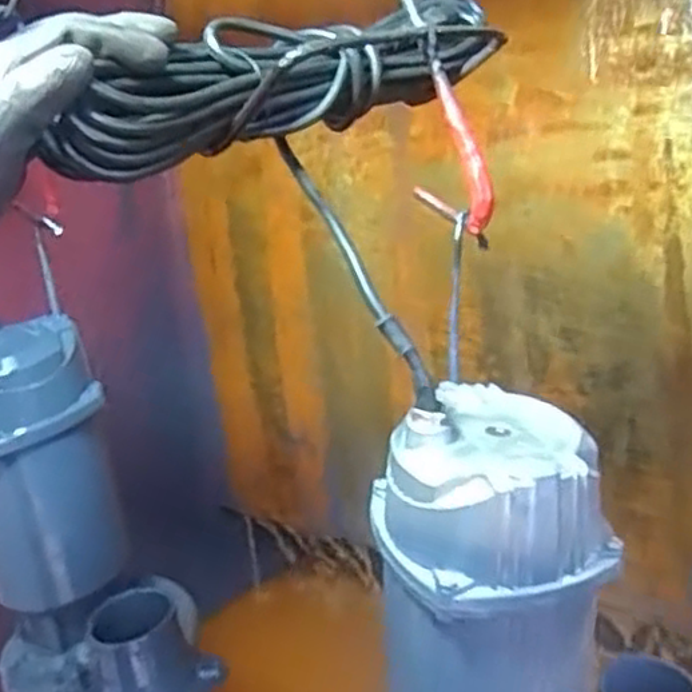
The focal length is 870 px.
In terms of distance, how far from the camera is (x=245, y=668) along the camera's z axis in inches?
69.22

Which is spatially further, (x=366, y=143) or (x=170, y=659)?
(x=366, y=143)

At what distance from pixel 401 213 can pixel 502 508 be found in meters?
0.99

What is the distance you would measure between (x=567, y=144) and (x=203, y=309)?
0.78 m

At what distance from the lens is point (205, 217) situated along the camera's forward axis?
5.325 feet

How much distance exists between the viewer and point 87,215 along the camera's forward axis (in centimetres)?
170.6

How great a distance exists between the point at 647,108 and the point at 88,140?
0.92 meters

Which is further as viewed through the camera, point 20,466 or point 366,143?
point 366,143

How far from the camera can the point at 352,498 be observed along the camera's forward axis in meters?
1.65

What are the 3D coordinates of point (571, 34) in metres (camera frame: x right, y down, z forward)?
(0.316, -0.436, 1.170)

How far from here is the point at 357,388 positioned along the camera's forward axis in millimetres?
1574

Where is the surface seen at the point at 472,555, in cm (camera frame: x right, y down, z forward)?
(6.7, 10.8, 48.7)

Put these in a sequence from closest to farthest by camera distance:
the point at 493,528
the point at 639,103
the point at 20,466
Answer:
1. the point at 493,528
2. the point at 20,466
3. the point at 639,103

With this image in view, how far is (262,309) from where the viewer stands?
5.348 feet

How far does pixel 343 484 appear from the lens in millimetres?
1646

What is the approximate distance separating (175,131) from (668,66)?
0.88m

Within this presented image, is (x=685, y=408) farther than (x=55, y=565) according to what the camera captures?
Yes

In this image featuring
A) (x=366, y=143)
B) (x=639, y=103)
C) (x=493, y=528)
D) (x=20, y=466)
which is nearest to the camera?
(x=493, y=528)

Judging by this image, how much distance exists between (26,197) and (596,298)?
815mm

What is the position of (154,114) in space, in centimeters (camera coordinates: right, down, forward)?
(-9.9, -12.0, 43.9)

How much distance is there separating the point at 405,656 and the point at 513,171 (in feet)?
2.86

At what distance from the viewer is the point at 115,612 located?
2.562ft

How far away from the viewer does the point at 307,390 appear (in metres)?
1.63
